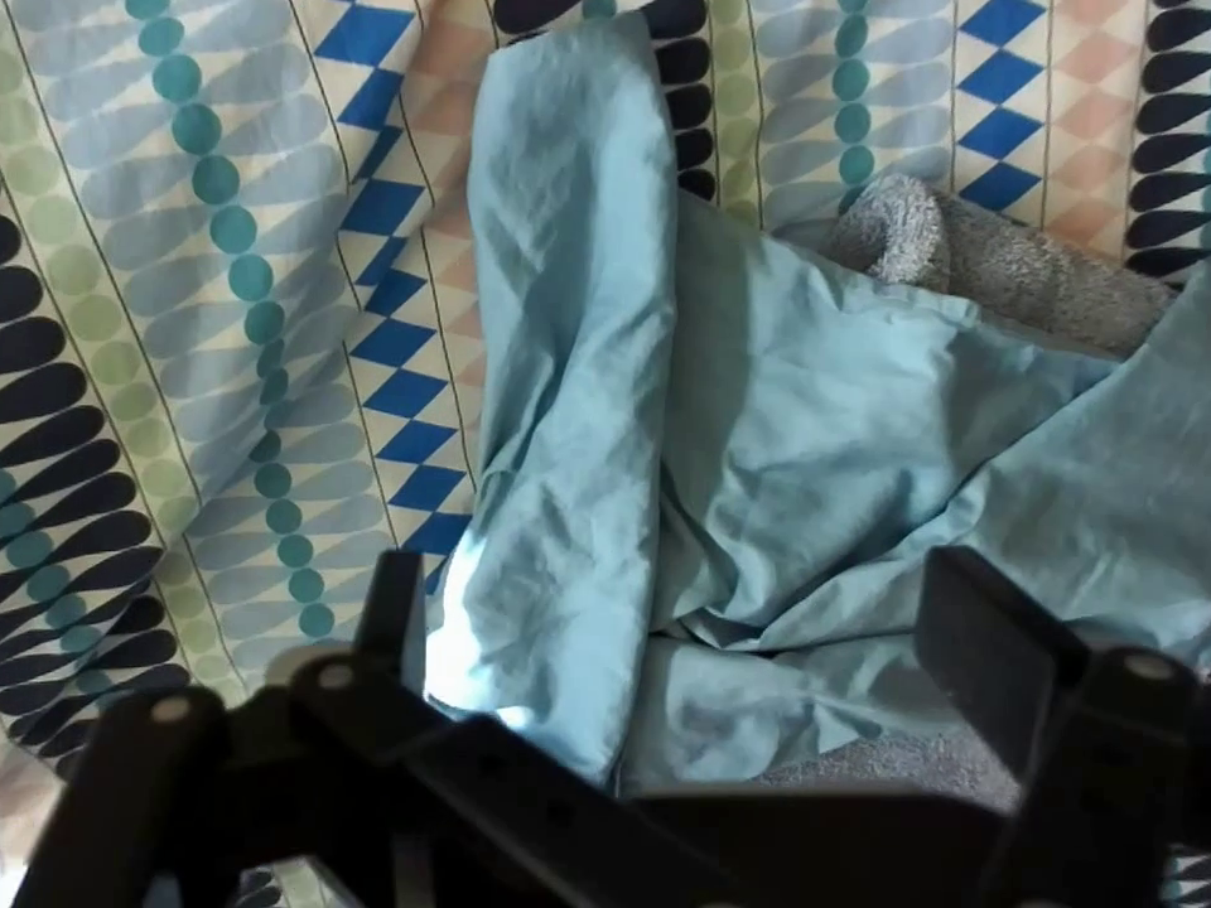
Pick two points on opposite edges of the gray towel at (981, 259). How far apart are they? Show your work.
Actual size: about 15.6 cm
Edges: (847, 210), (1155, 324)
Size in pixels = sqrt((1155 - 847)^2 + (324 - 210)^2) = 328 px
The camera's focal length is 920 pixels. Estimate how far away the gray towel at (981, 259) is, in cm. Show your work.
Distance from the camera = focal length * actual size / size in pixels = 920 * 15.6 / 328 = 43.8 cm
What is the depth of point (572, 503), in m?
0.421
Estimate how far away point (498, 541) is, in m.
0.431
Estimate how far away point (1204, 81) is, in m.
0.434
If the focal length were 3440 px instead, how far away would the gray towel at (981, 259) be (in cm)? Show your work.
Distance from the camera = focal length * actual size / size in pixels = 3440 * 15.6 / 328 = 163.6 cm
